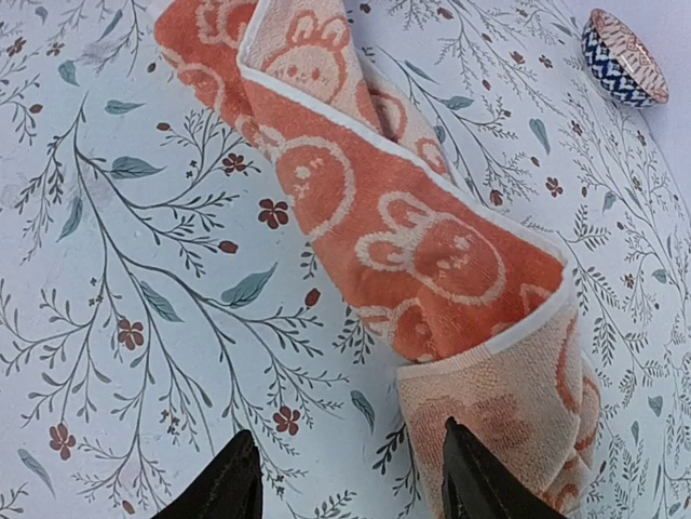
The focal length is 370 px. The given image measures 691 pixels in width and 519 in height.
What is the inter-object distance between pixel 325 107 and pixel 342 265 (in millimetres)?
74

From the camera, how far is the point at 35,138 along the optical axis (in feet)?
0.531

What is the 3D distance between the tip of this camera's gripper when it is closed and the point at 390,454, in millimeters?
96

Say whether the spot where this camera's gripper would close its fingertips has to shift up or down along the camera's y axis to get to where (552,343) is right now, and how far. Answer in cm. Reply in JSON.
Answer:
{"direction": "up", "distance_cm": 1.8}

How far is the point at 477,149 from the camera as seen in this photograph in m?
0.229

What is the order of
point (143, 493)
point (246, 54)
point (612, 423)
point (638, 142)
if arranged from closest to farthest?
point (143, 493)
point (246, 54)
point (612, 423)
point (638, 142)

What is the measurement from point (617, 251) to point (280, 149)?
268 millimetres

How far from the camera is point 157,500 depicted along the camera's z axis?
14.0 cm

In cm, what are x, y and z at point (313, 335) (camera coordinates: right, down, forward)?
(-1.6, 3.9, 17.8)

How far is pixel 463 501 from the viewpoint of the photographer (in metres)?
0.076

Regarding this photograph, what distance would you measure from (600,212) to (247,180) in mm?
266

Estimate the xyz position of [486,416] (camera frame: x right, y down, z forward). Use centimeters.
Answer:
(5.9, 6.7, 13.8)

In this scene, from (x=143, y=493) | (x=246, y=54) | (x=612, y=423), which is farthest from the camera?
(x=612, y=423)

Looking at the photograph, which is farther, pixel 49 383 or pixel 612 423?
pixel 612 423

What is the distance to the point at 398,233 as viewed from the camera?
0.155 m

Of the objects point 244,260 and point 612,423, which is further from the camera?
point 612,423

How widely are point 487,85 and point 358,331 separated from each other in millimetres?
207

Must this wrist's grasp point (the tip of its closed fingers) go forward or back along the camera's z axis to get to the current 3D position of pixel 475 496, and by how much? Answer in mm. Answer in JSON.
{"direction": "back", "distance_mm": 26}

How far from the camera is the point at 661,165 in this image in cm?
29.9

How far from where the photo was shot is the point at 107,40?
0.186m

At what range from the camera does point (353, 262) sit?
0.529ft

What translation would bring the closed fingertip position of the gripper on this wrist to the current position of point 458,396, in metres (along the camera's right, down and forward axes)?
(0.046, 0.007, 0.051)

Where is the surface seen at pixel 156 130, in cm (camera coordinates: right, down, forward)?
(-10.9, -7.2, 18.2)

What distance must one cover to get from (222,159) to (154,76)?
0.080 m

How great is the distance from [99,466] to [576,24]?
58.9 centimetres

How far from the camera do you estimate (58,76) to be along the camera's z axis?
17.3 centimetres

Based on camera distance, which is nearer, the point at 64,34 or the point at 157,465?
the point at 157,465
